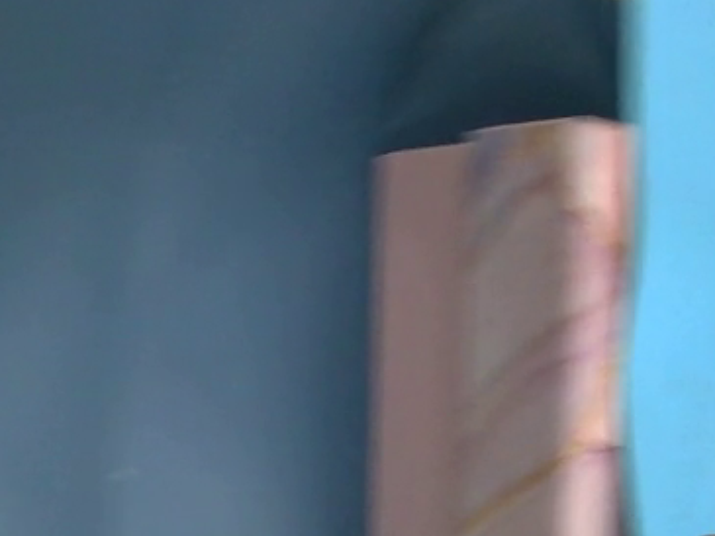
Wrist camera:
At what distance from the camera does the spot @ x=510, y=421 appear in inches? Return JSON.
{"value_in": 6.7}
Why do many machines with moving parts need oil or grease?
Lubrication reduces friction between the parts, so they wear less and stay cooler.
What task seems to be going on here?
The view is too close and blurry to be sure, but the camera seems to be moving close to a pale pinkish item between dark and bright blue surfaces.
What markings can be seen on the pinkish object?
It has blurry, slanting streaks in yellowish and purplish tones.
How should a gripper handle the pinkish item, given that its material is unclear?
It should close slowly and grip lightly, so the item isn't bent or crushed if it turns out to be soft.
